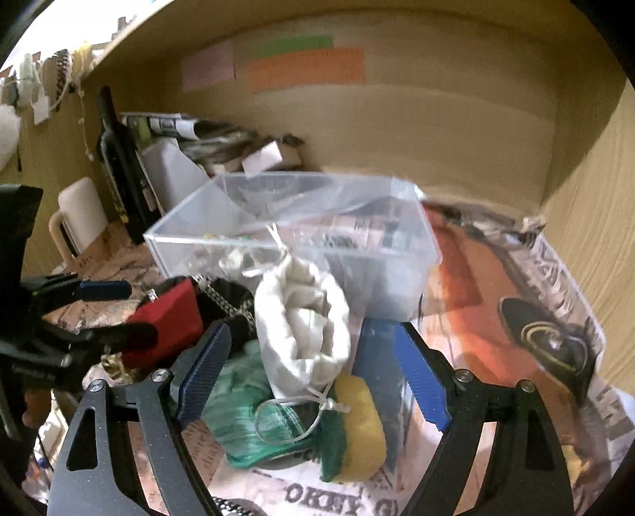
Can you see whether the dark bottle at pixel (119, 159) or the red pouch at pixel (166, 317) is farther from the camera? The dark bottle
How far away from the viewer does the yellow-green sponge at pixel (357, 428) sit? 10.4 cm
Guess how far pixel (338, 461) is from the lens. 9.1 cm
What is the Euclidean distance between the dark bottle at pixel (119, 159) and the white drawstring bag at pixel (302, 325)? 36.8 cm
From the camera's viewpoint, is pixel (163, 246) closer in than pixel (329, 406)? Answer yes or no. No
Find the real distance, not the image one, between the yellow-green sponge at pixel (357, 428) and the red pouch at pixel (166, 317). 14.2 cm
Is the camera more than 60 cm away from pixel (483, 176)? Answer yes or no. No
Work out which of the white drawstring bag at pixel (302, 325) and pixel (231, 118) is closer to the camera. The white drawstring bag at pixel (302, 325)
